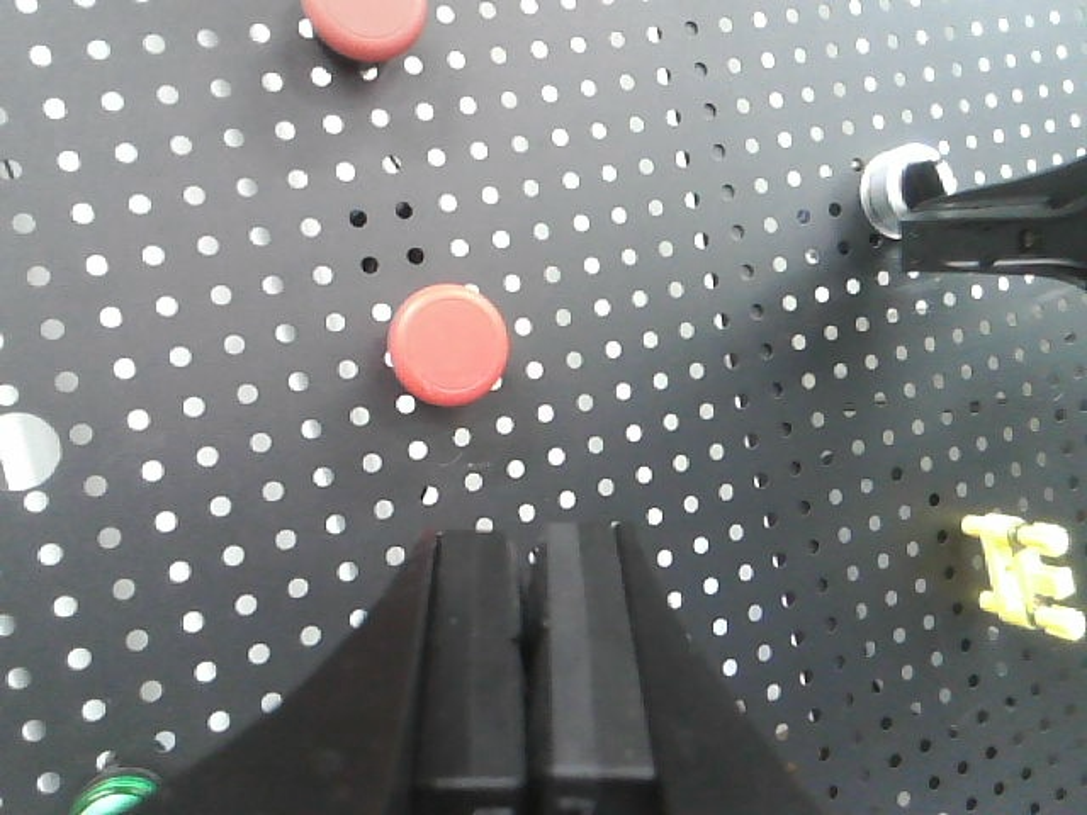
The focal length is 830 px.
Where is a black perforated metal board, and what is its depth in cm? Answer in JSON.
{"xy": [228, 199], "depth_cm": 26.6}
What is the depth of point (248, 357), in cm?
26.6
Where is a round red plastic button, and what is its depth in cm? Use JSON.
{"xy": [447, 331], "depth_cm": 26.2}
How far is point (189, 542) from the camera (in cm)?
25.8
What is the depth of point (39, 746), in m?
0.242
